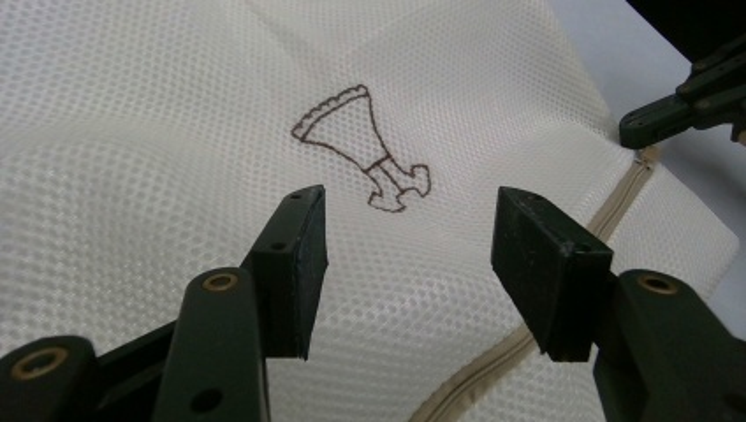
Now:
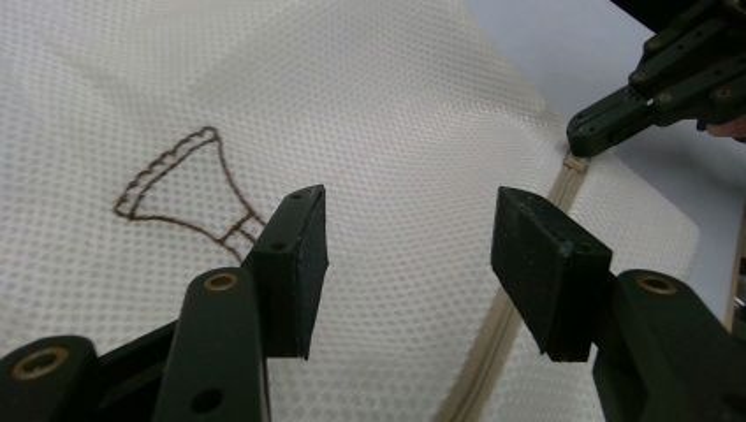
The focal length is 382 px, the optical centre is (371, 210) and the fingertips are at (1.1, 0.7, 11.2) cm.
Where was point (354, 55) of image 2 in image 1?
[470, 51]
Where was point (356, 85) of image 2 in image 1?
[468, 75]
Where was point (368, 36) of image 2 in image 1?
[483, 38]
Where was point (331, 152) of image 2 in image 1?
[444, 124]
